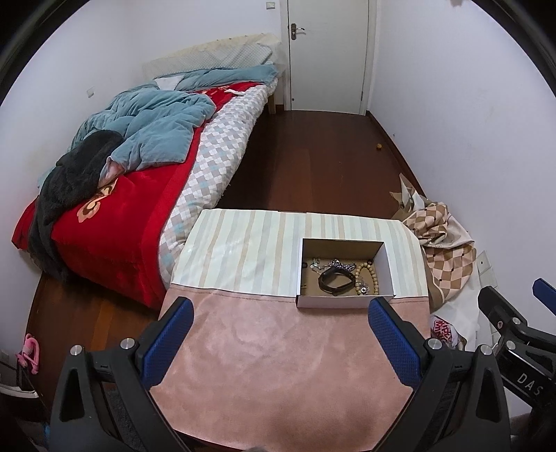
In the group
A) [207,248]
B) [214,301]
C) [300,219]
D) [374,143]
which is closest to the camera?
[214,301]

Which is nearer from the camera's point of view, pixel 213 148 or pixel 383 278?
pixel 383 278

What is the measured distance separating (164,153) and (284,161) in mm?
969

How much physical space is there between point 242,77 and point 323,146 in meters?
0.901

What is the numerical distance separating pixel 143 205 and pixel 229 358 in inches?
18.14

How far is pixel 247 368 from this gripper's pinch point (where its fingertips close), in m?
0.293

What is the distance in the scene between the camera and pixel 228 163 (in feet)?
2.352

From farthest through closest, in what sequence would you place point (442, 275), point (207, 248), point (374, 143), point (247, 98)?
point (374, 143)
point (247, 98)
point (442, 275)
point (207, 248)

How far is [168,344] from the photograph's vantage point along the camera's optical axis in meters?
0.077

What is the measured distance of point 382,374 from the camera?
30.6cm

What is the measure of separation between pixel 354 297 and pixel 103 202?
0.811m

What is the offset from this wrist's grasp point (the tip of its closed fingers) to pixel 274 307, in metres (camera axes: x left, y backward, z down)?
(0.011, -0.273, 0.106)

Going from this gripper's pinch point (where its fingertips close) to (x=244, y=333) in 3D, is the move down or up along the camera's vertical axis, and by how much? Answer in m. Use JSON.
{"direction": "down", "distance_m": 0.151}

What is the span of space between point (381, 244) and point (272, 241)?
24.4 cm

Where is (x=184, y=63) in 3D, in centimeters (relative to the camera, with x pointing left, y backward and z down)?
(99.5, -151.2, -179.9)

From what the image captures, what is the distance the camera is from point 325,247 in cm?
43.0

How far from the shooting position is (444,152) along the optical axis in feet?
2.776

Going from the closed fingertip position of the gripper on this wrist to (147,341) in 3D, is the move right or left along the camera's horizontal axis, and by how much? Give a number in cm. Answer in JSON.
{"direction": "left", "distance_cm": 5.4}

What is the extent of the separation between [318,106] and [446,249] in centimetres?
205.2

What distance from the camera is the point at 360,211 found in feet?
3.792

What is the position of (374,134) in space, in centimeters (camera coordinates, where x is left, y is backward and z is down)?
(-92.1, -175.8, -99.2)

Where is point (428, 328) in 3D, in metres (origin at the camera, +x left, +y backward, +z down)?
(-0.321, -0.347, 0.199)

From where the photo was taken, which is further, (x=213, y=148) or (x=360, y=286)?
(x=213, y=148)

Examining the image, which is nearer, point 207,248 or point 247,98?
point 207,248

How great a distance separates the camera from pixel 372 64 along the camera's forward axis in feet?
5.017

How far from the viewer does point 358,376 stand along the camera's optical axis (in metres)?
0.311

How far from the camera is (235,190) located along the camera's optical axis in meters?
1.278
